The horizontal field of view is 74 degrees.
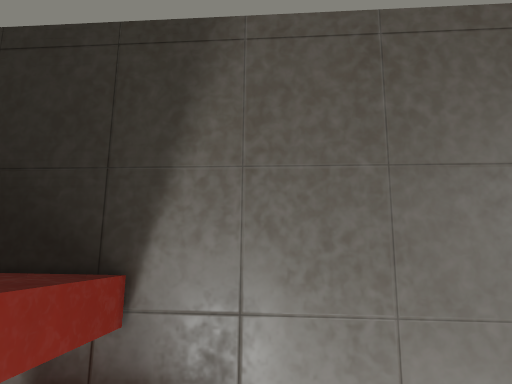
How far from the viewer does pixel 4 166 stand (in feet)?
4.188

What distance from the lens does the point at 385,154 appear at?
1166mm

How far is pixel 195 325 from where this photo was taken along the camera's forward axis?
1.118 meters

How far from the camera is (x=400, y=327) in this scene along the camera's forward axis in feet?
3.496

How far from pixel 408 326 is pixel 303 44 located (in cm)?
103.8

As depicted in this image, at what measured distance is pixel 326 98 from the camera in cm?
121.9

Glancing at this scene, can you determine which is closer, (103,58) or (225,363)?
(225,363)

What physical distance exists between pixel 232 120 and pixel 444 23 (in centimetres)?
84.9

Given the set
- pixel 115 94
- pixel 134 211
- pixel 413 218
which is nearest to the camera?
pixel 413 218

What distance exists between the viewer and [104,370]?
1116mm

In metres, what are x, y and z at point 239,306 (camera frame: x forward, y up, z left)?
(1.117, -0.378, 0.054)

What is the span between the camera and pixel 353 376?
41.42 inches

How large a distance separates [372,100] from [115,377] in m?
1.282

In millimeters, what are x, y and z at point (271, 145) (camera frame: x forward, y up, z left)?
(1205, 165, -55)

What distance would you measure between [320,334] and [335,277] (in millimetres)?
185

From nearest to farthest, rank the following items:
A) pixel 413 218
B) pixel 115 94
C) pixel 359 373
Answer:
pixel 359 373 < pixel 413 218 < pixel 115 94

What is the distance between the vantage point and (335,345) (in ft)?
3.517

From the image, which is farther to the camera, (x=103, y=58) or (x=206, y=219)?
(x=103, y=58)

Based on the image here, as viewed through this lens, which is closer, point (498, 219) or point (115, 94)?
point (498, 219)

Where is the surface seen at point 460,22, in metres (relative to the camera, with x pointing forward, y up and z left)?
(1.228, 0.615, -0.742)

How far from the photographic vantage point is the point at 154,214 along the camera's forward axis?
119.6cm

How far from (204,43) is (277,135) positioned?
0.467 m

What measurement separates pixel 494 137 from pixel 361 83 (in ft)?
1.574
